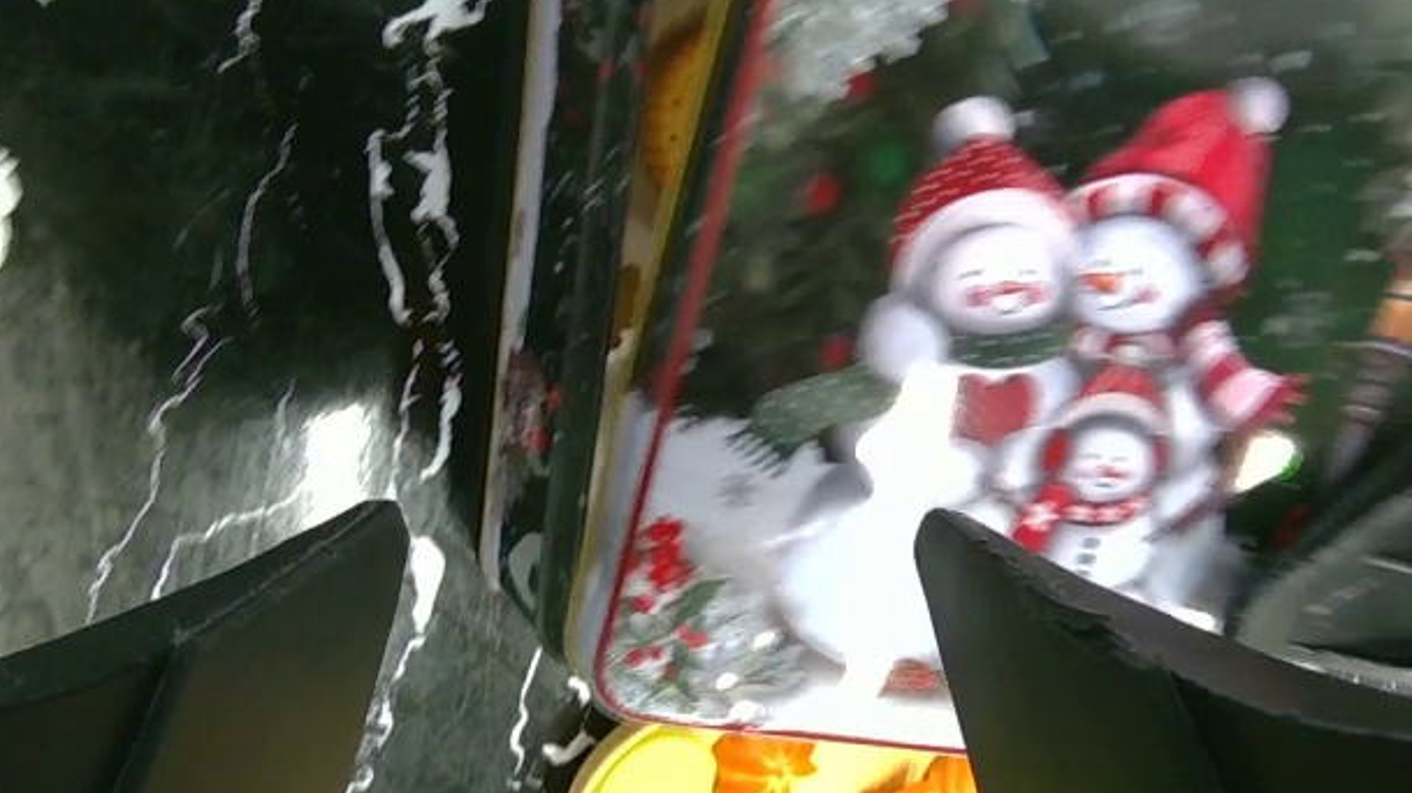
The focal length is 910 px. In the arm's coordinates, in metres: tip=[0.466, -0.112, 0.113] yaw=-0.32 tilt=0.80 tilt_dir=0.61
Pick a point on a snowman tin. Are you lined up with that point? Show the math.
Snowman tin: at (1037, 246)
Spot straight below the gripper: (642, 524)
Error right in the picture ≈ 0.065 m
Error up in the picture ≈ 0.047 m
Picture right, in the arm's axes = (cos(yaw), sin(yaw)) = (cos(-0.32), sin(-0.32)) = (0.949, -0.315)
Picture up, in the arm's axes = (-sin(yaw), cos(yaw)) = (0.315, 0.949)
Move = error right × picture right + error up × picture up = 0.065 × (0.949, -0.315) + 0.047 × (0.315, 0.949) = (0.076, 0.024) m
Target = tip + move = (0.466, -0.112) + (0.076, 0.024) = (0.542, -0.088) m
Length of the move = √(0.076² + 0.024²) = 0.080 m
Lined up (within 0.02 m)? 0.080 ≥ 0.02, so no
